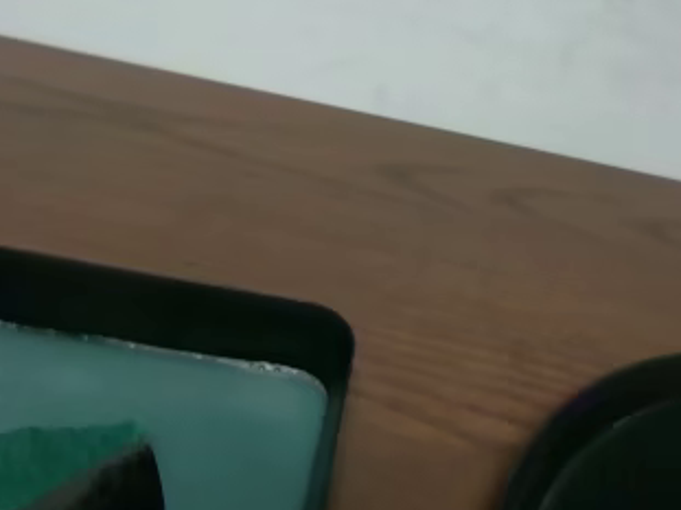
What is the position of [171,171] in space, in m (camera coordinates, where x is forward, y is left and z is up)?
(0.484, 0.108, 0.055)

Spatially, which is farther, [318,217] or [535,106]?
[535,106]

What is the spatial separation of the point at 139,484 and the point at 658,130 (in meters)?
0.576

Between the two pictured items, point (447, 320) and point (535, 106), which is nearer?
point (447, 320)

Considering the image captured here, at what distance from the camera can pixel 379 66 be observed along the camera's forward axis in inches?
23.20

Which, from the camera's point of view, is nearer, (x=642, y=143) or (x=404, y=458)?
(x=404, y=458)

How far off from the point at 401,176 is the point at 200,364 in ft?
0.771

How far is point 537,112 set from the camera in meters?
0.584

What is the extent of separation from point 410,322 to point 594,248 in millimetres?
166

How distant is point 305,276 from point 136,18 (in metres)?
0.324

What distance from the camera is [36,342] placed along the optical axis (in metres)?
0.339

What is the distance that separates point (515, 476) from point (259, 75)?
428mm

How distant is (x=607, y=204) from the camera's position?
0.524 meters

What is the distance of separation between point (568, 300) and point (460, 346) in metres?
0.088

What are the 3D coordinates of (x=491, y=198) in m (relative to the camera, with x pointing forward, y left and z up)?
(0.508, -0.111, 0.041)

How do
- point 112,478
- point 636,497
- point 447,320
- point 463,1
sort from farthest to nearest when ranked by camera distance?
point 463,1 > point 447,320 > point 636,497 > point 112,478

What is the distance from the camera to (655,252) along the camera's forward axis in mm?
474

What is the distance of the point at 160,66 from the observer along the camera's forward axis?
0.626 meters

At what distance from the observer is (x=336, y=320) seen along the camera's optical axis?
32.9 centimetres

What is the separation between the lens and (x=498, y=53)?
0.564m

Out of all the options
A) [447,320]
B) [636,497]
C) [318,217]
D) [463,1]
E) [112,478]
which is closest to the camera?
[112,478]

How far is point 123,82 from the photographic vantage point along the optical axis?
58.7 centimetres

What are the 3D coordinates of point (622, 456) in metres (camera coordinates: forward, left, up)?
(0.313, -0.129, -0.093)
